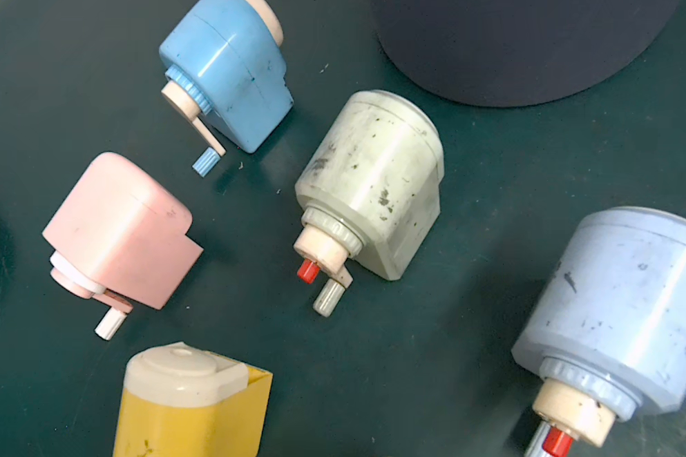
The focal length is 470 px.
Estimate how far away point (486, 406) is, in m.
0.243
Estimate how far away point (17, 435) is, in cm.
32.3
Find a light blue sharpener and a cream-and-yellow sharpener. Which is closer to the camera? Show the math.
Light blue sharpener: at (223, 57), depth ≈ 27.5 cm
Cream-and-yellow sharpener: at (195, 396), depth ≈ 20.1 cm
Comparison: 20.1 < 27.5
Closer to the camera: cream-and-yellow sharpener
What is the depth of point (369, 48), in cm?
33.7
